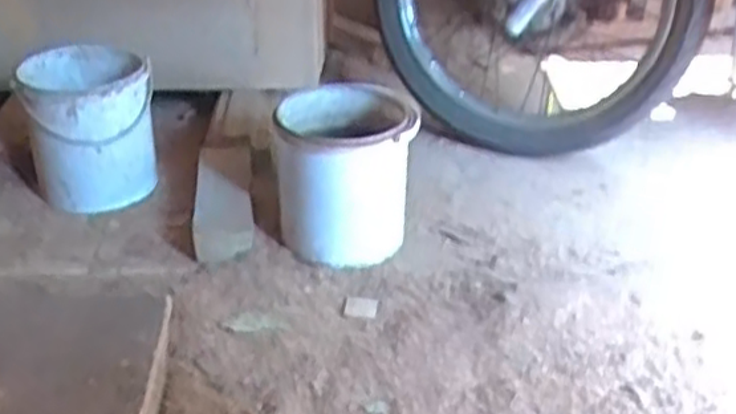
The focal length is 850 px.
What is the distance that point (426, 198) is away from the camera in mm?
1197

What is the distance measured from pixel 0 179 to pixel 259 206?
36.8 centimetres

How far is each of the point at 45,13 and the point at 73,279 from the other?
425 mm

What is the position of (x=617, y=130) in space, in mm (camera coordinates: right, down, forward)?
(333, -102, 1135)

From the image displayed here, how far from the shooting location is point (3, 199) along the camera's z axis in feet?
3.827

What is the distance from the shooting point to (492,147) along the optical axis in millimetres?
1336

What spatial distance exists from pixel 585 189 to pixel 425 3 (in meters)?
0.649

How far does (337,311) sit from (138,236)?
295mm

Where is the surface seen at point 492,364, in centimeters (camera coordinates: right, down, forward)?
(14.2, 17.9, 97.0)

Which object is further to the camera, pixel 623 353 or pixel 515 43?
pixel 515 43

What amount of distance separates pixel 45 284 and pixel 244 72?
47.1cm

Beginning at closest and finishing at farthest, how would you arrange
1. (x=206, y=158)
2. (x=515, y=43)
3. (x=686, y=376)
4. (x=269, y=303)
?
(x=686, y=376) < (x=269, y=303) < (x=206, y=158) < (x=515, y=43)

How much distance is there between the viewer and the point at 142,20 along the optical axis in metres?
1.237

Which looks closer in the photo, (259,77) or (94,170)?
(94,170)

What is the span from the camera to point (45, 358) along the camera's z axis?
772 mm

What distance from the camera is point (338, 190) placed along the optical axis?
104.9 cm

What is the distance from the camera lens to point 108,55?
3.804 ft

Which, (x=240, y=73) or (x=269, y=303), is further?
(x=240, y=73)

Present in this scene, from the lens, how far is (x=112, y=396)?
2.379 feet

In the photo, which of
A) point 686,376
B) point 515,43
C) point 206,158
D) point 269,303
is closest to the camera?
point 686,376

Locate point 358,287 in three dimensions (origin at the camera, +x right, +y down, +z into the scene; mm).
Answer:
(-12, 101, 1067)

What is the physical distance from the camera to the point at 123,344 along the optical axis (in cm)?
78.0

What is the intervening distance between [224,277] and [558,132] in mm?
533
